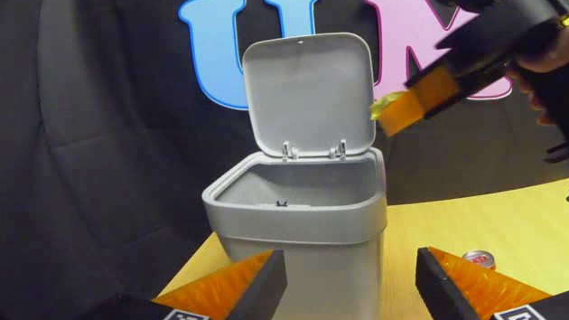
(1) how much behind pixel column 321, row 294 is pixel column 266, row 124
Reply in plain English.
Solution: Roughly 121mm farther from the camera.
(2) Looking at this photo, is pixel column 129, row 131 farther from the camera than pixel column 436, row 256? True or false?
Solution: true
(3) Please tell me the depth of pixel column 132, row 161 as seen from the camera. Reply in plain English.
Solution: It's about 801mm away.
(4) Tell me the distance from the camera to pixel column 501, row 249. Reply in plain English.
Solution: About 458mm from the camera.
(5) So how far is pixel column 501, row 249 from pixel column 321, row 294? Reply in plain English.
Solution: They're about 428mm apart.
(6) What's the camera's distance to pixel column 352, row 224? Reply in plain English.
Solution: The camera is 260mm from pixel column 352, row 224.
